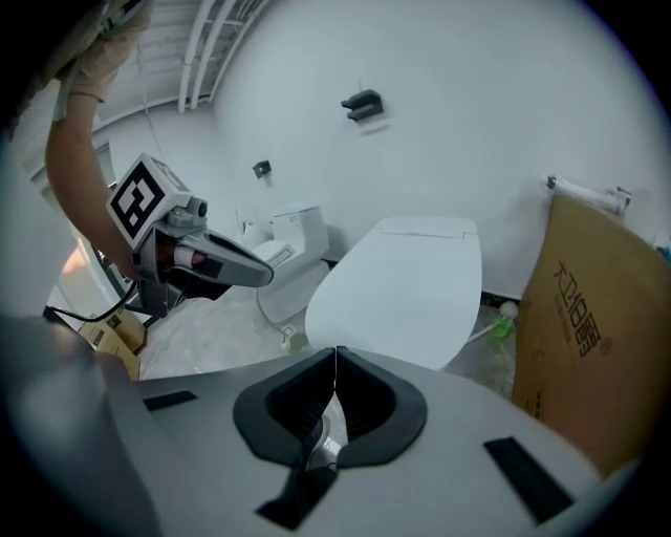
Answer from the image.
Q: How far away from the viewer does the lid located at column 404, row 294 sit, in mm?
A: roughly 314 mm
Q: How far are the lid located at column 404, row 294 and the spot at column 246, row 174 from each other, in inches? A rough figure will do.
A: roughly 86 in
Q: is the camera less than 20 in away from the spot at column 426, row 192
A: no
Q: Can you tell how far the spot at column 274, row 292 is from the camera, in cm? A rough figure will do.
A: roughly 94 cm
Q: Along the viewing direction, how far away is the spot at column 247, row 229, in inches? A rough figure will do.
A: roughly 61 in
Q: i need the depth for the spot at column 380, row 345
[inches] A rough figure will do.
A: roughly 9 in
